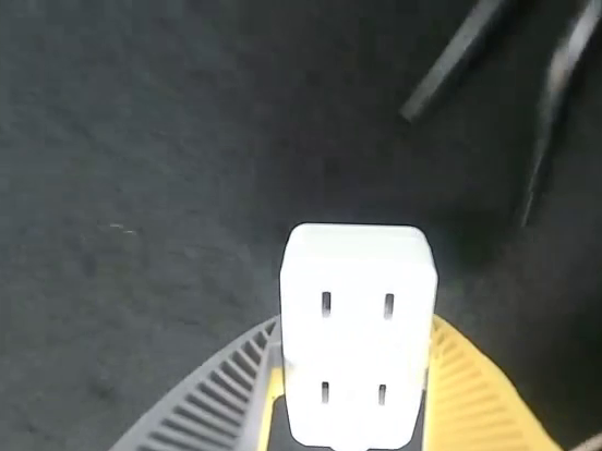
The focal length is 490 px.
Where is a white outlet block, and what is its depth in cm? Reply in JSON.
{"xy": [357, 282], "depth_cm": 10.6}
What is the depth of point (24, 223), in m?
0.145
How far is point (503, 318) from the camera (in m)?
0.144
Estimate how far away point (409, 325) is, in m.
0.110
